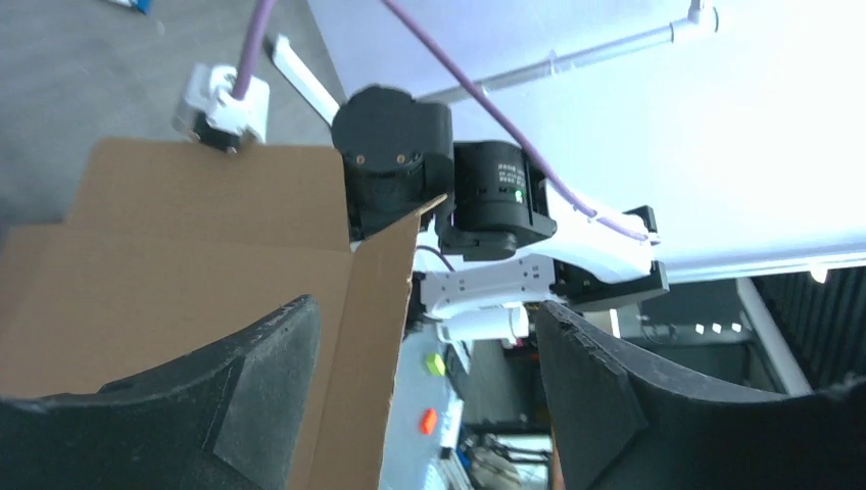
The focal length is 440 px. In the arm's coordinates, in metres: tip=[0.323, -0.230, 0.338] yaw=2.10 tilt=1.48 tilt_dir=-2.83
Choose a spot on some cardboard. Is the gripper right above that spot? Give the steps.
Cardboard: at (202, 234)
Where the gripper would land: (19, 360)
Gap right in the picture ≈ 0.023 m
Gap up in the picture ≈ 0.070 m
Picture right, in the arm's axes = (cos(yaw), sin(yaw)) = (cos(2.10), sin(2.10)) = (-0.505, 0.863)
Picture up, in the arm's axes = (-sin(yaw), cos(yaw)) = (-0.863, -0.505)
Move = gap right × picture right + gap up × picture up = 0.023 × (-0.505, 0.863) + 0.070 × (-0.863, -0.505) = (-0.072, -0.016) m
New position = tip + move = (0.323, -0.230) + (-0.072, -0.016) = (0.251, -0.246) m
Length of the move = √((-0.072)² + (-0.016)²) = 0.074 m
Lined up (within 0.02 m)? 0.074 ≥ 0.02, so no
